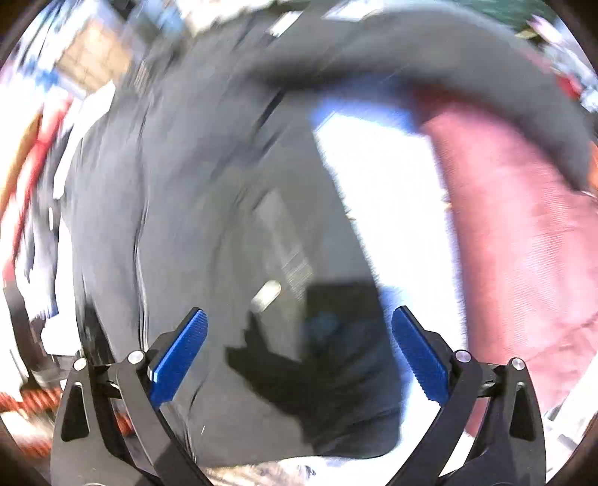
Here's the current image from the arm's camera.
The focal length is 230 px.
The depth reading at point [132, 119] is 29.8 cm.
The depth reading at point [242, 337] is 20.5 cm.
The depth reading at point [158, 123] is 24.6 cm.
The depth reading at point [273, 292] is 20.6 cm.
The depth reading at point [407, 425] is 17.1 cm.
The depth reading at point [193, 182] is 22.3 cm.
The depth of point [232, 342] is 20.6 cm.
